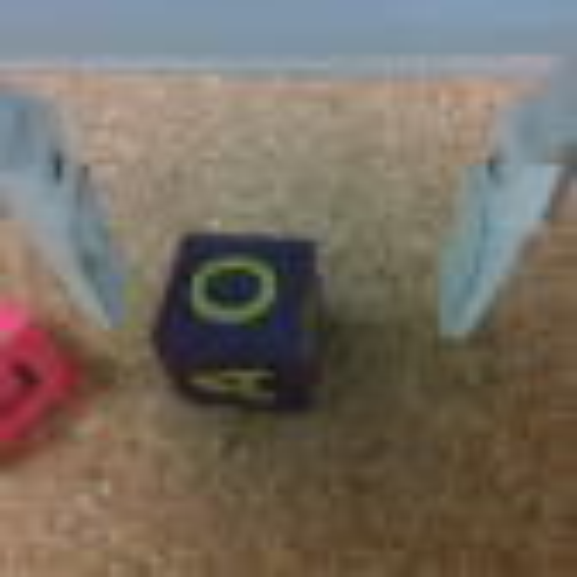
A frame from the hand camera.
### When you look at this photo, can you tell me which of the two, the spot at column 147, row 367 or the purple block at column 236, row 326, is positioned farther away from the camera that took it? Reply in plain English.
The farther one is the spot at column 147, row 367.

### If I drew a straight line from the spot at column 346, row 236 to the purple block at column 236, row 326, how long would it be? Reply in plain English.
Just about 2.6 inches.

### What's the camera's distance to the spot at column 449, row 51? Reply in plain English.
It's 10.3 inches away.

